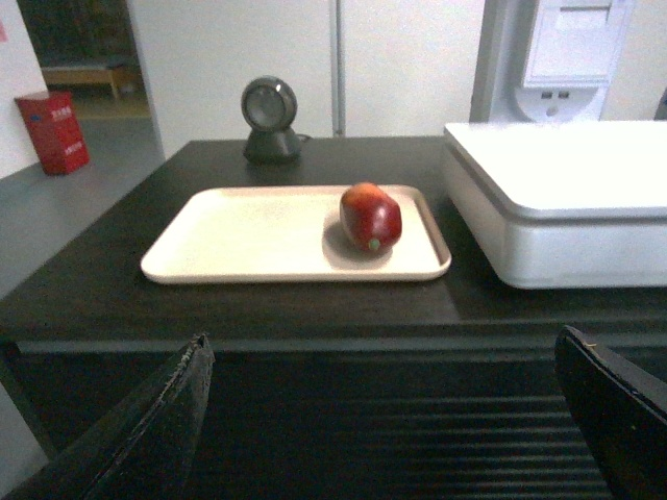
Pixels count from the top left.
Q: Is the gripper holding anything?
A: No, the gripper isn't holding anything.
Q: What's the range from the camera to the round black scanner at (272, 117)? Reply in plain English.
A: The depth of the round black scanner at (272, 117) is 0.695 metres.
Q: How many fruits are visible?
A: There is one fruit visible.
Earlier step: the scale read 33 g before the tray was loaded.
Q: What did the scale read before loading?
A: The scale read 33 g.
Q: Quick check: how far is the beige tray at (241, 234) from the round black scanner at (272, 117)? Reply in plain English.
A: From the beige tray at (241, 234) to the round black scanner at (272, 117) it is 0.300 metres.
Q: Tell me the distance from the viewpoint to the beige tray at (241, 234). Reply in plain English.
A: The distance from the camera to the beige tray at (241, 234) is 0.478 metres.
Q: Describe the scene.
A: A dark red, rounded fruit sits on the right side of a beige tray on a black surface. A dark round device on a stand is behind the tray, and a large white and grey object is to the right. A red box is off to the left, and two dark gripper fingers show at the bottom.
Q: How much deeper does point (238, 197) sit in the image than the dark red mango at (370, 217)? Reply in plain English.
A: With the dark red mango at (370, 217) set to zero depth, point (238, 197) sits at 0.171 metres.
